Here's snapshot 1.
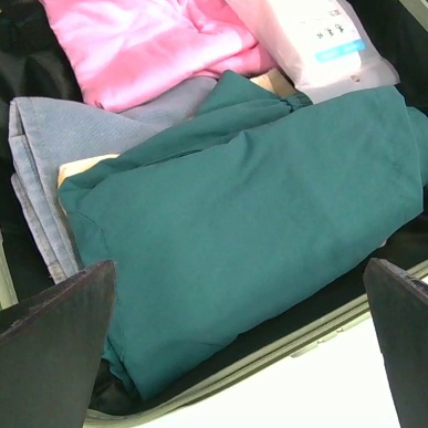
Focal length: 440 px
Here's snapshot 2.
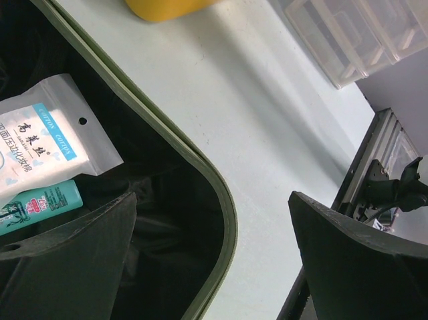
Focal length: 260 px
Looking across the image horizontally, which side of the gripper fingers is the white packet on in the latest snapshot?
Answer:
left
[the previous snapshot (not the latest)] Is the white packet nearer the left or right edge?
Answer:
right
